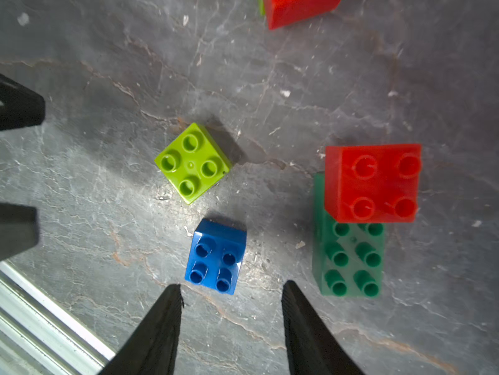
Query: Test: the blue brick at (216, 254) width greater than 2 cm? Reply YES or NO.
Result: YES
